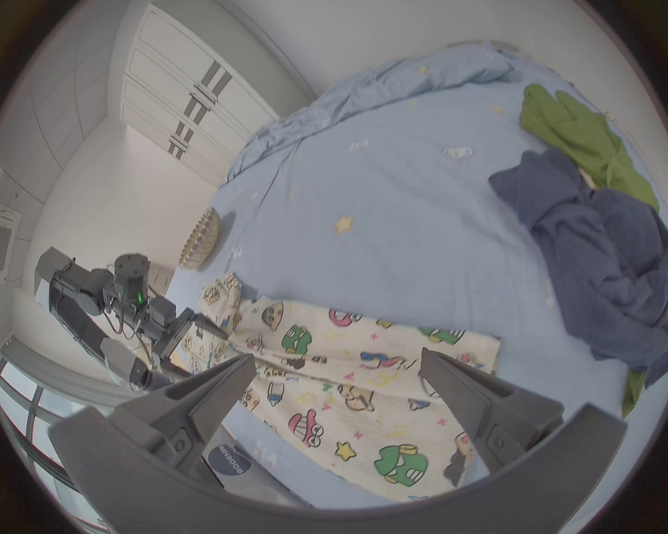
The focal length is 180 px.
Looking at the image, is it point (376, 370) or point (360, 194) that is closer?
point (376, 370)

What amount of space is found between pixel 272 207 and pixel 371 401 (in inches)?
18.54

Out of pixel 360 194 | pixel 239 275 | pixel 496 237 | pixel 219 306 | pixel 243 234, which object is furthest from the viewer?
pixel 243 234

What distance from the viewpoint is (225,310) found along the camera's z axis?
32.9cm

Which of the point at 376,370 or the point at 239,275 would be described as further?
the point at 239,275

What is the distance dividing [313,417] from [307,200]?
38.3cm

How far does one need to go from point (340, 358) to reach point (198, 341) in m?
0.36

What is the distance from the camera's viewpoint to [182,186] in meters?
2.41

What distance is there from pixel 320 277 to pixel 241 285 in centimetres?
21.8

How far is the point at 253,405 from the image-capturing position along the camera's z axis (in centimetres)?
21.9

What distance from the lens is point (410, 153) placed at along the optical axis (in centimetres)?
28.1

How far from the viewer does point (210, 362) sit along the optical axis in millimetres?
289

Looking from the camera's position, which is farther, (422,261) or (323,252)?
(323,252)

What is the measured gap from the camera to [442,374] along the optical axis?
0.07 meters

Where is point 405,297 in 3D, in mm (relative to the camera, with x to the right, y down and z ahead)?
(82, 34, 194)

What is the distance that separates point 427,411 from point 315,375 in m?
0.13

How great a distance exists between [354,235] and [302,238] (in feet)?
0.36

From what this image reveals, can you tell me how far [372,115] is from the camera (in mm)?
421

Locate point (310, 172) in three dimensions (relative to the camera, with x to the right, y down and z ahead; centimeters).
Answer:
(-6.0, -24.6, 43.4)

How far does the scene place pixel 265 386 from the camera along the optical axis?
21.1 cm

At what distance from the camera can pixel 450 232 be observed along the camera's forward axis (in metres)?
0.19

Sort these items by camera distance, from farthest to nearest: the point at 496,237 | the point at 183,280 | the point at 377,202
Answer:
the point at 183,280
the point at 377,202
the point at 496,237

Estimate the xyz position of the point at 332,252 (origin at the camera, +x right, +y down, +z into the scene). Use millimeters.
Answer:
(-1, -23, 279)
